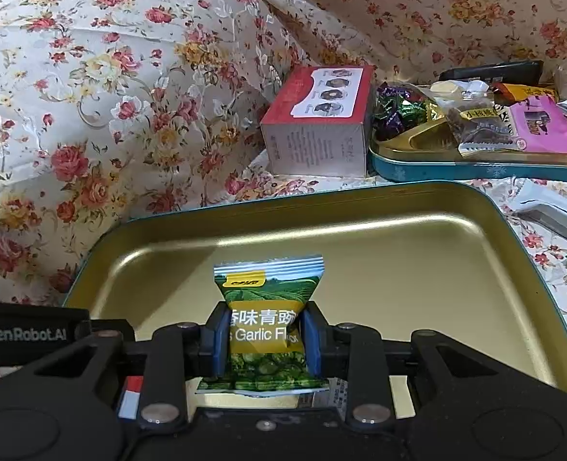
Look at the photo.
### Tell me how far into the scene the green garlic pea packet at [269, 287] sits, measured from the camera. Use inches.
~5.6 inches

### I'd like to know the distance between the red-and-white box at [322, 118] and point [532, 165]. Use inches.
~7.7 inches

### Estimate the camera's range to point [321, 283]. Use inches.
~9.6 inches

